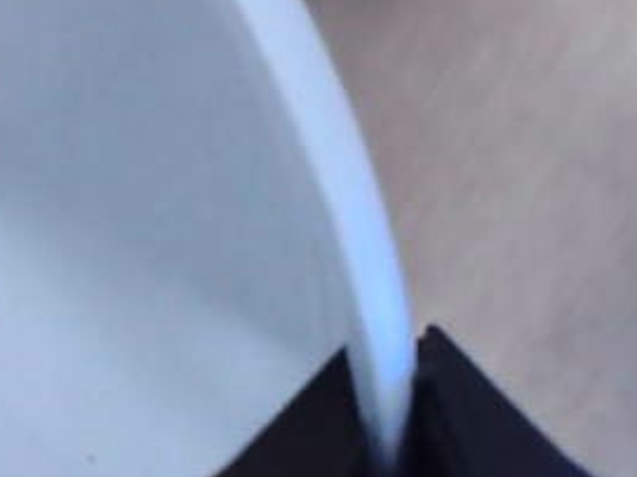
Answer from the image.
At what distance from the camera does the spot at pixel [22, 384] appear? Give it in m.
0.198m
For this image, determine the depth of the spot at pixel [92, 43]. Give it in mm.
152mm
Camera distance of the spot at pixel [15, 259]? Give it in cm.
19.1cm
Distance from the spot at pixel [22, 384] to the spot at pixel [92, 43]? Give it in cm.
7.3cm
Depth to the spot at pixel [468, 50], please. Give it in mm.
322mm
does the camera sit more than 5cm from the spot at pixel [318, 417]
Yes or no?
yes
